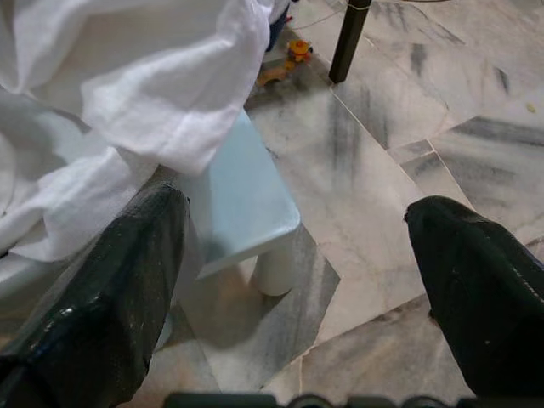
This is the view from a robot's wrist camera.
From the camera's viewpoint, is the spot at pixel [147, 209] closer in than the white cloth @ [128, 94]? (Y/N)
Y.
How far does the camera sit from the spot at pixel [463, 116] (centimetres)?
99.5 centimetres.
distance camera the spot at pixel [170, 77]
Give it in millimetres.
131 millimetres.
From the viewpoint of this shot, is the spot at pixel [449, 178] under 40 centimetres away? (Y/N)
N.
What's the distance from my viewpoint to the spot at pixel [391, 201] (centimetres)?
84.0 centimetres.
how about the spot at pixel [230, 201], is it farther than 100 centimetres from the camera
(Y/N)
N.
